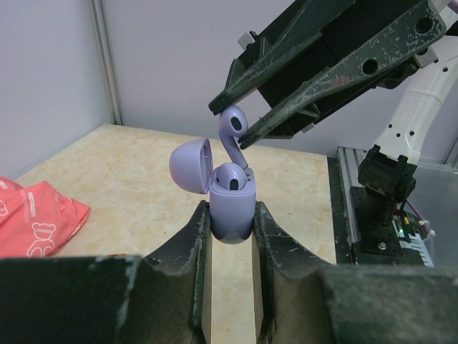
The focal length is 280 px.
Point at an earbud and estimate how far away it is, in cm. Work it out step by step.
Location: (230, 175)
Edges: (217, 169), (244, 183)
Apparent size = sqrt((244 - 217)^2 + (183 - 169)^2) = 30 px
Physical size ≈ 1.3 cm
Depth = focal length * physical size / apparent size = 280 * 1.3 / 30 = 12.1 cm
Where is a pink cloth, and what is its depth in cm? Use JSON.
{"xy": [40, 218], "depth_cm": 44.2}
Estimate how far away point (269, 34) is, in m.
0.17
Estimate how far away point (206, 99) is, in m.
0.84
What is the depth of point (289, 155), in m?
0.78
